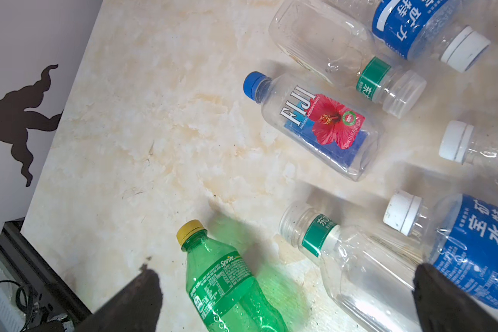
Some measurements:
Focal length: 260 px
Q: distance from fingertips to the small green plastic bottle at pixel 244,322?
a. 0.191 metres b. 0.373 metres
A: a.
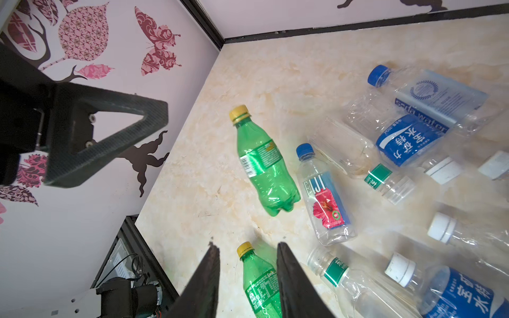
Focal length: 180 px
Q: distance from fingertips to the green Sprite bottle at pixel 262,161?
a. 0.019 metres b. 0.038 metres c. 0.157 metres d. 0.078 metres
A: c.
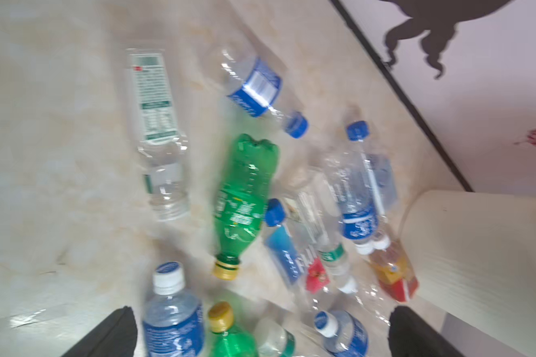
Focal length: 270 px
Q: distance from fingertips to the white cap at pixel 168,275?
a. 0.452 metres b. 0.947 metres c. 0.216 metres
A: c.
